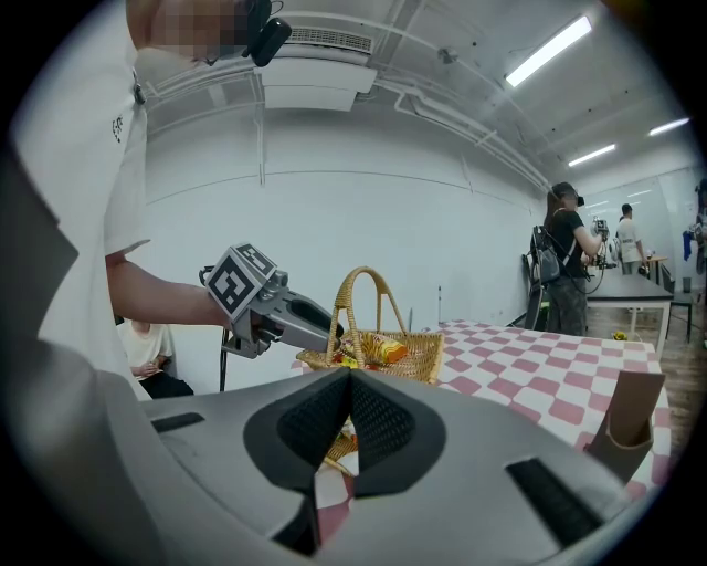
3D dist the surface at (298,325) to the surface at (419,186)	2.0 metres
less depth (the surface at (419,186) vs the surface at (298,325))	the surface at (298,325)
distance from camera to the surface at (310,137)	1.3 metres
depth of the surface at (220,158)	1.1 metres
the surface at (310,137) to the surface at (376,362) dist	1.9 metres
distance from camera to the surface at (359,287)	1.4 metres
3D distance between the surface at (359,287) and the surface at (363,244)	0.4 metres
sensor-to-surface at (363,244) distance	1.4 metres
